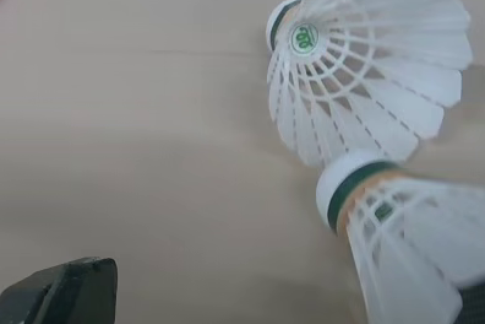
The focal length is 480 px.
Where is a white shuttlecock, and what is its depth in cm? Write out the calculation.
Position in the image: (370, 52)
Endpoints: (270, 67), (472, 55)
Span in pixels = √((472 - 270)² + (67 - 55)²) = 202 px
Real span ≈ 6.5 cm
Distance from the camera = focal length · real span / span in pixels = 480 · 6.5 / 202 = 15.4 cm
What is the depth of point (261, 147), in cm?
15.7
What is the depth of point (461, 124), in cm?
15.3
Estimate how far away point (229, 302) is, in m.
0.118
